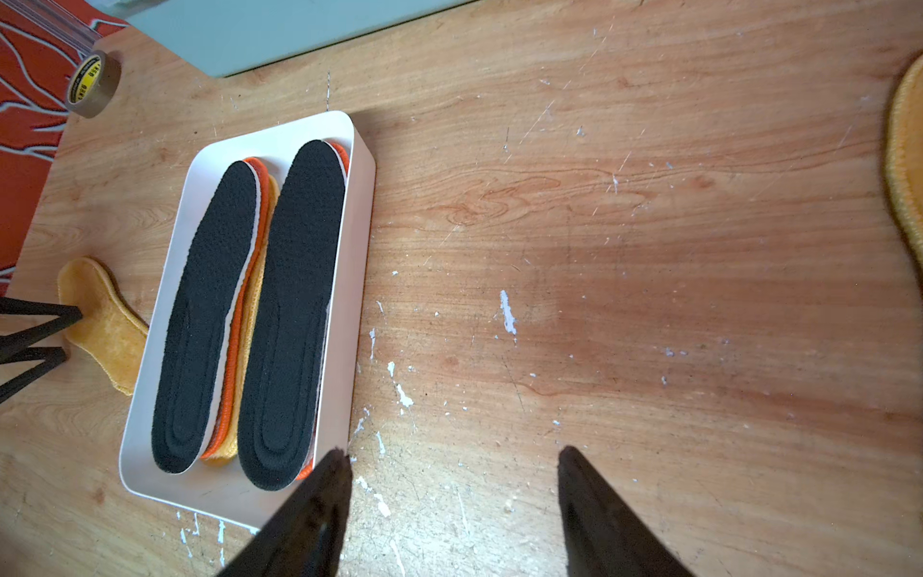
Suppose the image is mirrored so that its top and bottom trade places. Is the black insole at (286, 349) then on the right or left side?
Left.
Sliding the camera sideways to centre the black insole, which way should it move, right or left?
Left.
